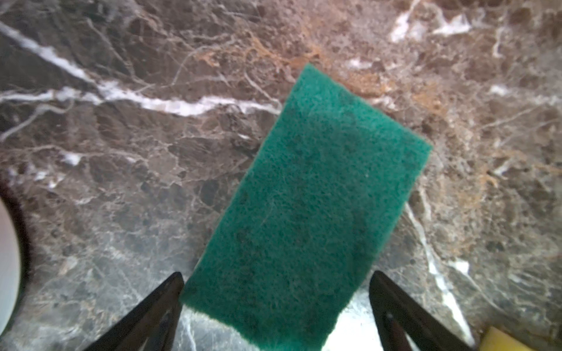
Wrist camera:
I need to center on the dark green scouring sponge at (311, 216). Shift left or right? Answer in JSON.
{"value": "right"}
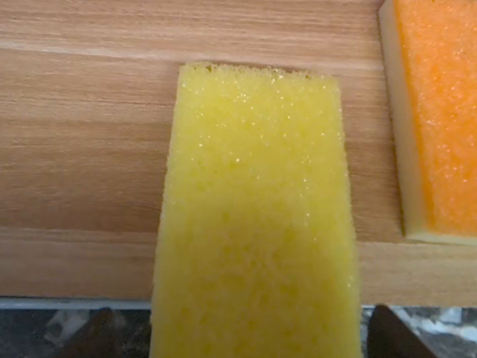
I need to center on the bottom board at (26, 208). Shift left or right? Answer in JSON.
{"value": "left"}
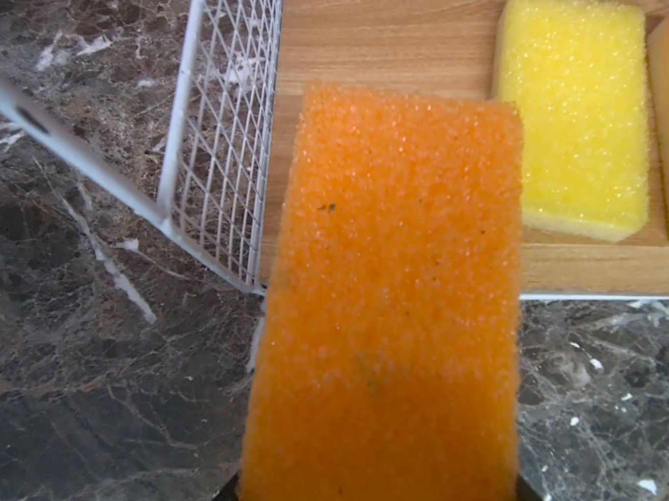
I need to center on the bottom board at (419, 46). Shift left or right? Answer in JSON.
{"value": "right"}
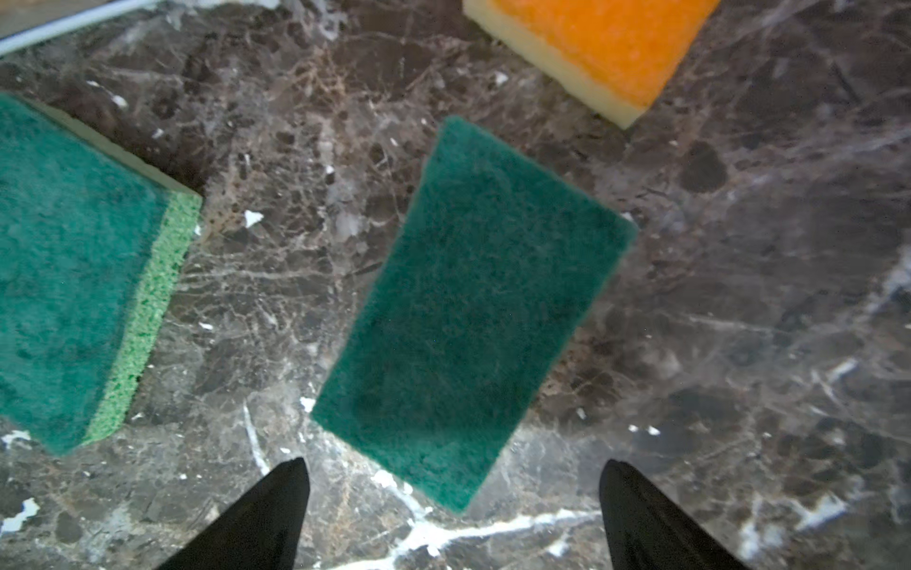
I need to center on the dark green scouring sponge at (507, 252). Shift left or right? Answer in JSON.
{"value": "right"}
